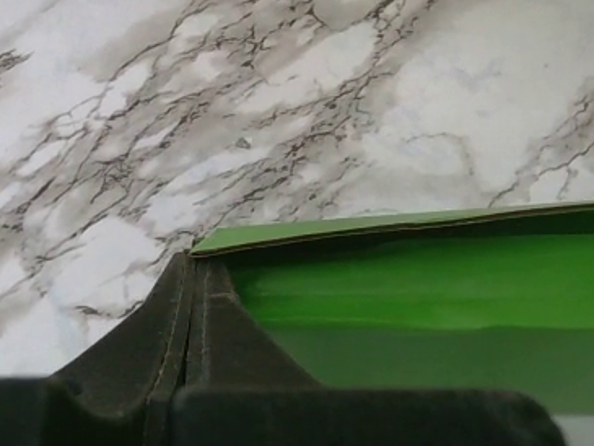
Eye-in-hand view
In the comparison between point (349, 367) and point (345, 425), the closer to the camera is point (345, 425).
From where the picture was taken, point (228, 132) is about 11 inches away.
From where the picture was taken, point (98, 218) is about 10 inches away.
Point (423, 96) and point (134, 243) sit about 5 inches from each other.
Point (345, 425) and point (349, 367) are 6 inches apart.
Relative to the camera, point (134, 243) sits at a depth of 10 inches.
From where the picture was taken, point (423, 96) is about 11 inches away.
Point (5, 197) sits 10 inches from the camera.
